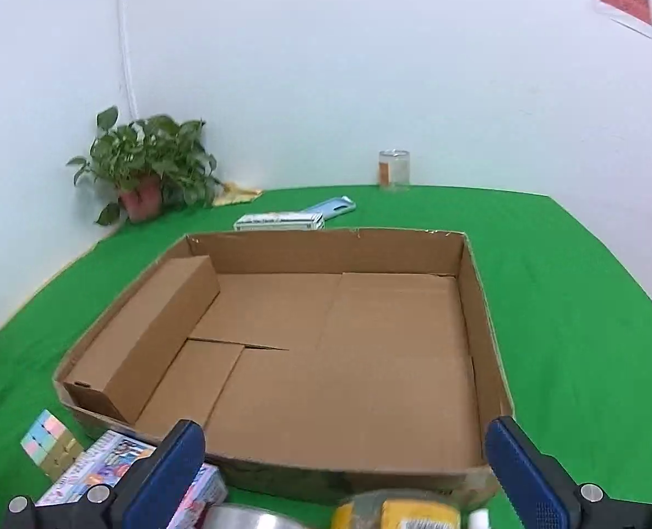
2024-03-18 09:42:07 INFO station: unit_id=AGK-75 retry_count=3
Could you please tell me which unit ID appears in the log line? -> The unit ID in the log line is AGK-75.
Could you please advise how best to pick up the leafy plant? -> Gently, by its pot
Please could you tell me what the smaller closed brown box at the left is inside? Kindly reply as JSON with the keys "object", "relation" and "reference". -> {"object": "smaller closed brown box", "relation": "in", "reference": "large open cardboard box"}
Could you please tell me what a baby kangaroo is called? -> A joey
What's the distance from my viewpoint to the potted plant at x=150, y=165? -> 86.3 cm
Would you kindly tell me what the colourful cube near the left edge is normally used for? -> It is normally used as a twisting puzzle to be solved for fun.
